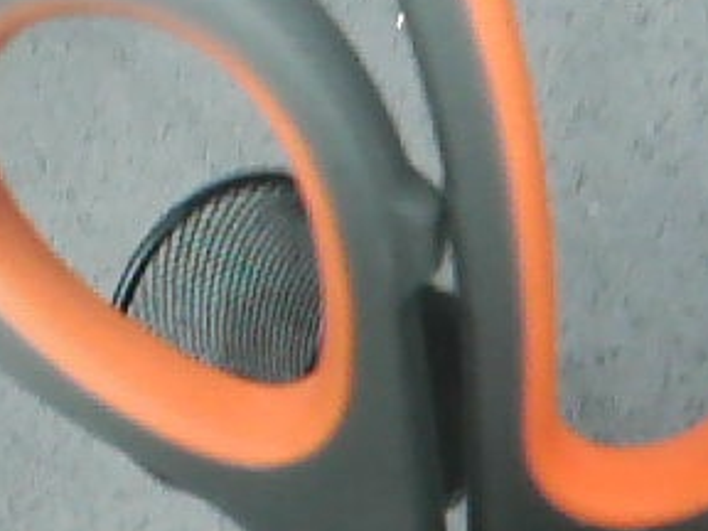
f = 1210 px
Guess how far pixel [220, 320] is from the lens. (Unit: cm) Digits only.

36.6

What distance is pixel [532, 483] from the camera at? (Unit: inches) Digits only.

4.0

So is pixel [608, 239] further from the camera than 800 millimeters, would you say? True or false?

false

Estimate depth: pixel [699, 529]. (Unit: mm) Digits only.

102

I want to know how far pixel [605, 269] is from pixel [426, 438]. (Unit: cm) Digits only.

29.4

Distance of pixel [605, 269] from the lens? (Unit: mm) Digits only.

384

